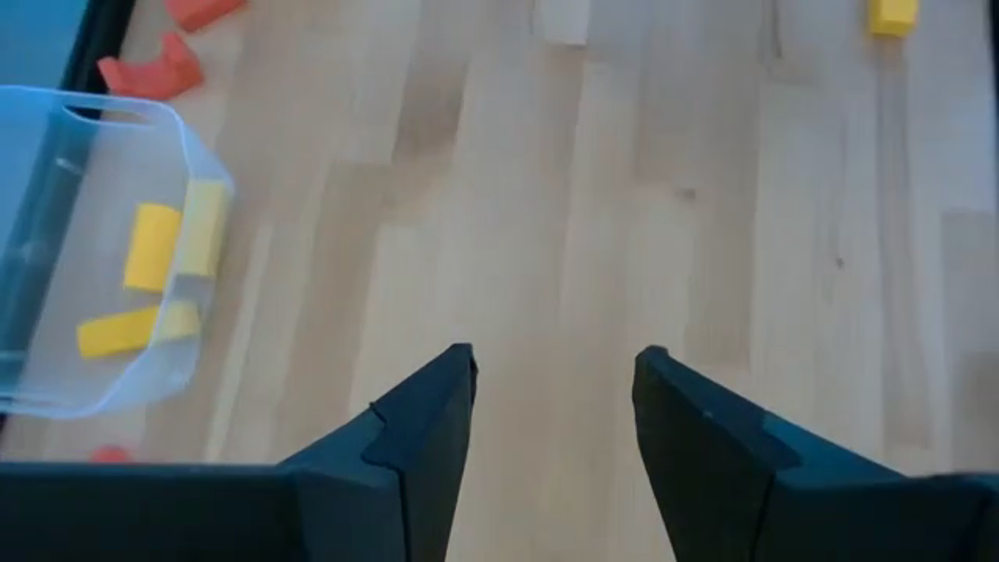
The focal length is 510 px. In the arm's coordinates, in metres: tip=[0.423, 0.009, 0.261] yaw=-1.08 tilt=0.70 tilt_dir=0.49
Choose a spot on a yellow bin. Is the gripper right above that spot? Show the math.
Yellow bin: pixel (94, 281)
Spot straight below the gripper: (519, 442)
Offset right in the image ≈ -0.323 m
Offset up in the image ≈ 0.115 m
Image right, in the arm's axes = (cos(yaw), sin(yaw)) = (cos(-1.08), sin(-1.08)) = (0.471, -0.882)
Image up, in the arm's axes = (-sin(yaw), cos(yaw)) = (0.882, 0.471)
Move = offset right × image right + offset up × image up = -0.323 × (0.471, -0.882) + 0.115 × (0.882, 0.471) = (-0.051, 0.339) m
Goal = tip + move = (0.423, 0.009) + (-0.051, 0.339) = (0.372, 0.348) m
Distance to move = √((-0.051)² + 0.339²) = 0.343 m
Lined up (within 0.02 m)? 0.343 ≥ 0.02, so no
